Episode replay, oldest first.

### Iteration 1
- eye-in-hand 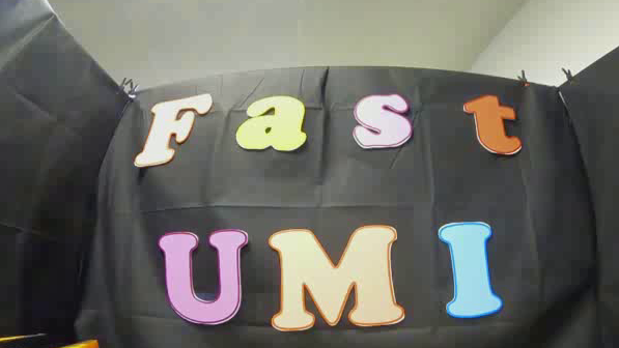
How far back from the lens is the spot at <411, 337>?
The camera is 74.7 cm from the spot at <411, 337>.

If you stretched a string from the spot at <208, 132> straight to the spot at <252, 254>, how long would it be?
Looks like 54.2 cm.

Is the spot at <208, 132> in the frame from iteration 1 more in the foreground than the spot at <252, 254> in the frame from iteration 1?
no

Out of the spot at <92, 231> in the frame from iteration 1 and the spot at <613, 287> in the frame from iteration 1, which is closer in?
the spot at <613, 287> in the frame from iteration 1


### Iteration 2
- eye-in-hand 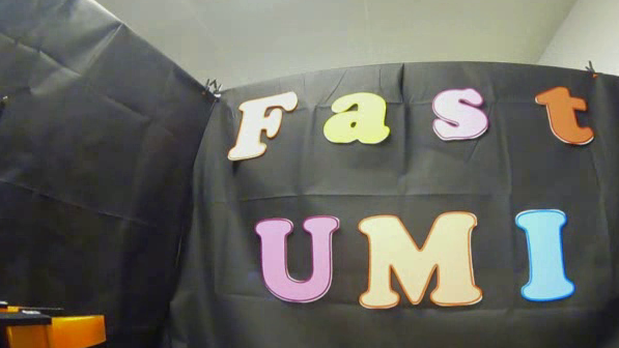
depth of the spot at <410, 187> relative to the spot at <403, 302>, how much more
Approximately 17.3 cm.

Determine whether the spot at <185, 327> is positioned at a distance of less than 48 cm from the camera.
no

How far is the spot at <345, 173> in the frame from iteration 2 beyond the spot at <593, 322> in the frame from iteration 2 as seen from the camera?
About 52.6 cm.

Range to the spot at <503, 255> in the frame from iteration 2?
Roughly 80.8 cm.

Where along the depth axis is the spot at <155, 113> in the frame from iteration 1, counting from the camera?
It's roughly 127.6 cm from the lens.

